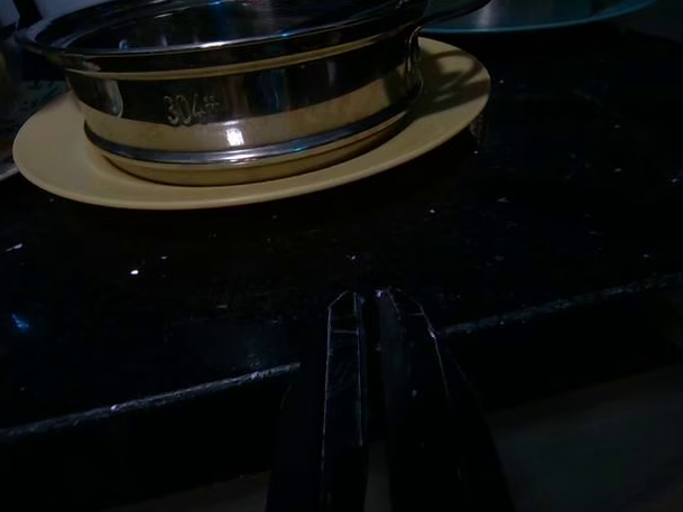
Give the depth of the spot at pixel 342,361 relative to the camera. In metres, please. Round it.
0.08 metres

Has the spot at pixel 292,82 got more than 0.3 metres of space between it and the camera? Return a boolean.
false

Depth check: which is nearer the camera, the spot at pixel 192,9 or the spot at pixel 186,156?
the spot at pixel 186,156

